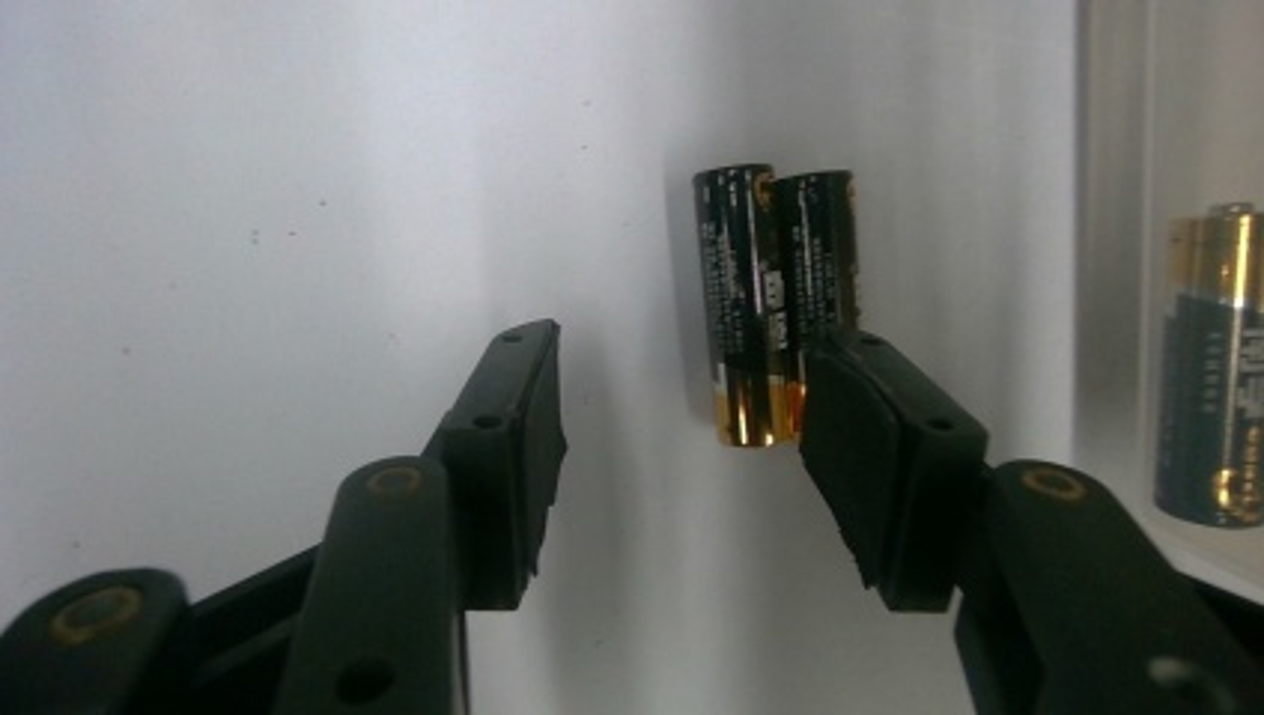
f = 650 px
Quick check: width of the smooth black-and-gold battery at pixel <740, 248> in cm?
The smooth black-and-gold battery at pixel <740, 248>: about 1.3 centimetres.
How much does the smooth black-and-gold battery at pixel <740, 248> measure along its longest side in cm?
About 4.8 centimetres.
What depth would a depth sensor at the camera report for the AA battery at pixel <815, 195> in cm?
Somewhere near 11.0 centimetres.
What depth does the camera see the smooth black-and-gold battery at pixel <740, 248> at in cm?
Around 10.9 centimetres.
